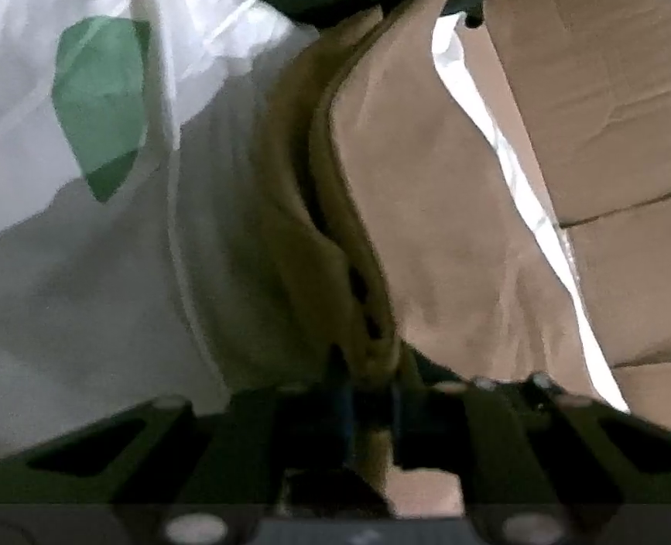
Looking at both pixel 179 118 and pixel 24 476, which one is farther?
pixel 179 118

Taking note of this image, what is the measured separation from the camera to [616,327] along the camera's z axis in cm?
63.3

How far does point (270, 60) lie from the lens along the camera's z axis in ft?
0.856

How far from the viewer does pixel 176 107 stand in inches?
8.54

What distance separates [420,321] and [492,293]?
0.308 feet

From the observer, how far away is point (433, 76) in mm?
365

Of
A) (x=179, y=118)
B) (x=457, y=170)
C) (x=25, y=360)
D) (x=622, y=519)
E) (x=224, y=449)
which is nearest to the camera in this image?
(x=622, y=519)

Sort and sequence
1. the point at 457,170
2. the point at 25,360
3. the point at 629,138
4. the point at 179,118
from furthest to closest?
the point at 629,138, the point at 457,170, the point at 179,118, the point at 25,360

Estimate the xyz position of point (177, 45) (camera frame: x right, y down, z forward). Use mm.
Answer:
(-68, -94, 220)

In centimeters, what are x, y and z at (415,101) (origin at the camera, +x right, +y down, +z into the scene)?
(5.0, -10.8, 34.7)

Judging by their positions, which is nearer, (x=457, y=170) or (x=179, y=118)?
(x=179, y=118)

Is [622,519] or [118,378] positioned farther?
[118,378]

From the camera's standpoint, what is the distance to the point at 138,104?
0.669 feet

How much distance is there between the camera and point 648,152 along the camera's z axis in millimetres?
597

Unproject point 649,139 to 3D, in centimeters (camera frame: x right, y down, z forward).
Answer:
(36.9, -15.2, 58.7)

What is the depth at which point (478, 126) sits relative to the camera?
411 millimetres

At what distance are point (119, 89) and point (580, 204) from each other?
623 mm

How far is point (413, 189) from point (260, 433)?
0.267 m

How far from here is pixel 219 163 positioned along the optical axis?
22.8 centimetres

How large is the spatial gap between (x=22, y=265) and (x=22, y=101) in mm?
55

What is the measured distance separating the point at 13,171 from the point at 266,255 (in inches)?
4.35

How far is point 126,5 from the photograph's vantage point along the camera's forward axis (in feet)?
0.654

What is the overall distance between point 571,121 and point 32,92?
1.988ft
